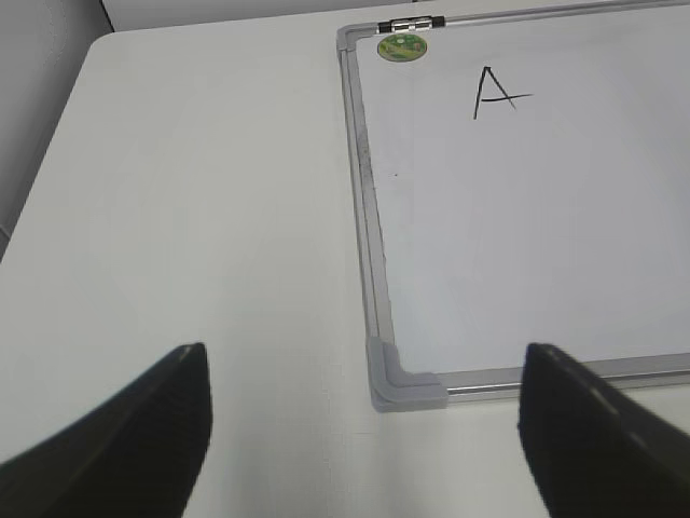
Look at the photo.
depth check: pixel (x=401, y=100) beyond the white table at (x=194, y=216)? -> yes
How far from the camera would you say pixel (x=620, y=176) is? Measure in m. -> approximately 0.451 metres
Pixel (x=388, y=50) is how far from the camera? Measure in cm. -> approximately 58.9 centimetres
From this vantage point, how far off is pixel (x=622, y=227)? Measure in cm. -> approximately 41.8 centimetres
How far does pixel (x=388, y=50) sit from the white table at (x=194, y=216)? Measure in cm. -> approximately 29.2 centimetres
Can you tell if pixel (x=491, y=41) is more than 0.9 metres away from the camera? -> no
